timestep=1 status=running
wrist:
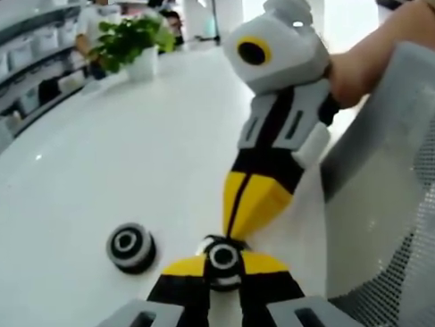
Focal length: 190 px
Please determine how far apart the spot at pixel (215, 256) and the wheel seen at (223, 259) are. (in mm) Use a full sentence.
The direct distance between the spot at pixel (215, 256) and the wheel seen at (223, 259) works out to 6 millimeters.

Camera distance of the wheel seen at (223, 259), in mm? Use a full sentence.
By my estimate, the wheel seen at (223, 259) is 120 millimeters from the camera.

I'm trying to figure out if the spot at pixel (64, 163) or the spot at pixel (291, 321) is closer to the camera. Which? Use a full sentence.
Comparing the spot at pixel (64, 163) with the spot at pixel (291, 321), the nearer to the camera is the spot at pixel (291, 321).

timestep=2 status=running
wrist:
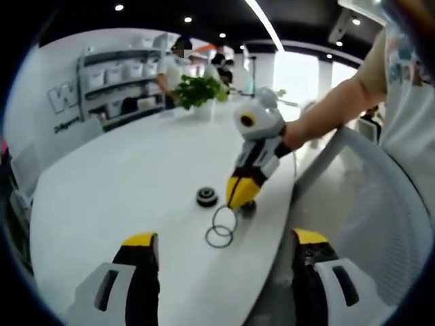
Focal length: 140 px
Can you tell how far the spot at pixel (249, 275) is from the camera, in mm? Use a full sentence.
The z-distance from the camera to the spot at pixel (249, 275) is 160 millimeters.

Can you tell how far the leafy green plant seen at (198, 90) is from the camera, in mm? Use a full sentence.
From where the picture was taken, the leafy green plant seen at (198, 90) is about 778 millimeters away.

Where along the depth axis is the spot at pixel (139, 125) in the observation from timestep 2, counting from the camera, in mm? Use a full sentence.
The distance between the lens and the spot at pixel (139, 125) in the observation from timestep 2 is 857 millimeters.

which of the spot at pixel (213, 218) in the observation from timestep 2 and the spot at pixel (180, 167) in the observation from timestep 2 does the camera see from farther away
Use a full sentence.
Measured from the camera, the farther of the spot at pixel (213, 218) in the observation from timestep 2 and the spot at pixel (180, 167) in the observation from timestep 2 is the spot at pixel (180, 167) in the observation from timestep 2.

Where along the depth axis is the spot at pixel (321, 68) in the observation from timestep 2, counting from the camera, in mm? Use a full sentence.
The spot at pixel (321, 68) in the observation from timestep 2 sits 3198 millimeters from the camera.

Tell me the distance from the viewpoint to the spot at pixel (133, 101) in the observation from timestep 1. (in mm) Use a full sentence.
The spot at pixel (133, 101) in the observation from timestep 1 is at a depth of 472 millimeters.

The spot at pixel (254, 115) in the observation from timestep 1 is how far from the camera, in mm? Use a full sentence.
The spot at pixel (254, 115) in the observation from timestep 1 is at a depth of 166 millimeters.

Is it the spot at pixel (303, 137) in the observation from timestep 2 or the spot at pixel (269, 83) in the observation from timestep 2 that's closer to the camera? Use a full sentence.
In the depth comparison of the spot at pixel (303, 137) in the observation from timestep 2 and the spot at pixel (269, 83) in the observation from timestep 2, the closer one is the spot at pixel (303, 137) in the observation from timestep 2.

